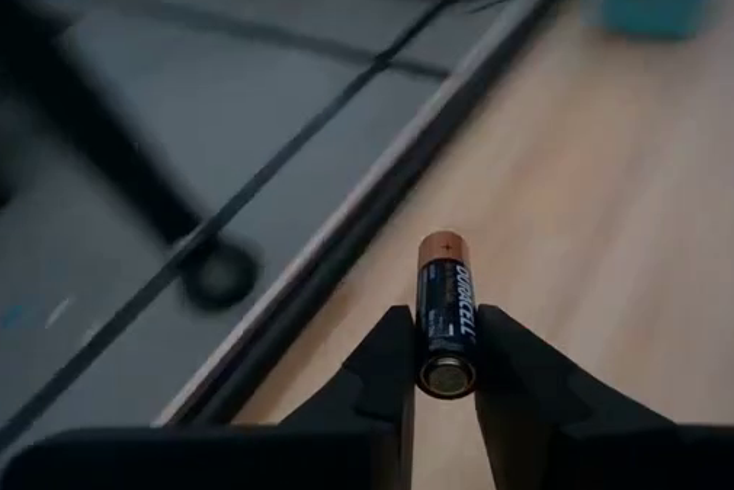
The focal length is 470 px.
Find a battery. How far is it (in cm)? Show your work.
Position in the image: (446, 342)
Opposite edges: (416, 315), (474, 315)
Size in pixels = 474 - 416 = 58 px
Real size ≈ 1.2 cm
Depth = focal length * real size / size in pixels = 470 * 1.2 / 58 = 9.7 cm
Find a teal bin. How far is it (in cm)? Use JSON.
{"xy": [650, 7], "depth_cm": 37.0}
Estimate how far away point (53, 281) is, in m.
1.546
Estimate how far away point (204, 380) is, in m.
0.254
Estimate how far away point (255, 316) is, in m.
0.277
